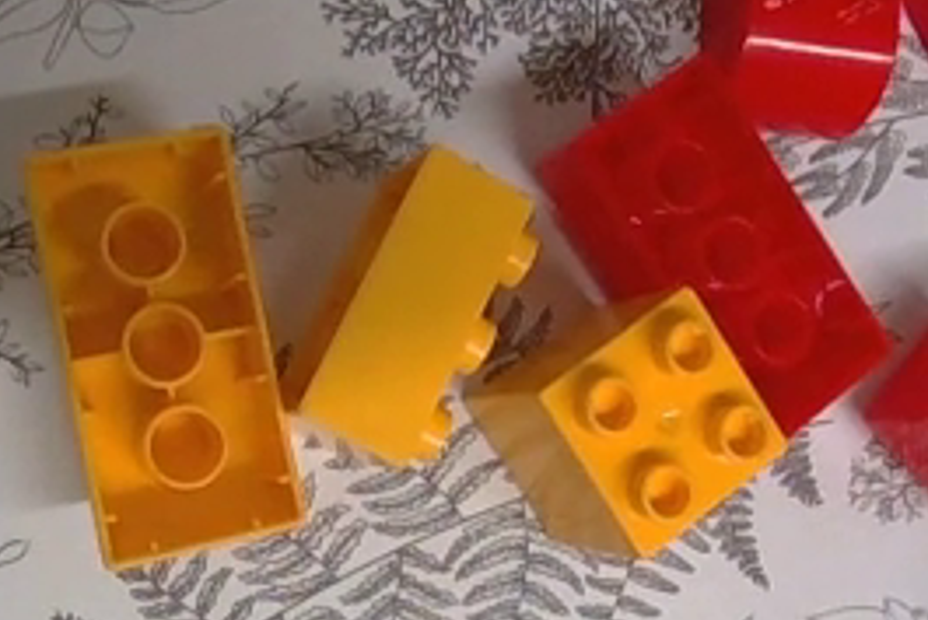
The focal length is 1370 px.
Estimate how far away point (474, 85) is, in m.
0.249
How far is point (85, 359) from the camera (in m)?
0.210
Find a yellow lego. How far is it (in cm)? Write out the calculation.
Position in the image: (446, 239)
Opposite edges: (349, 439), (485, 174)
Span in the image = √((485 - 349)² + (439 - 174)²) = 298 px
Actual span ≈ 4.7 cm
Distance from the camera = focal length × actual span / span in the image = 1370 × 4.7 / 298 = 21.6 cm
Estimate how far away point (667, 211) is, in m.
0.235
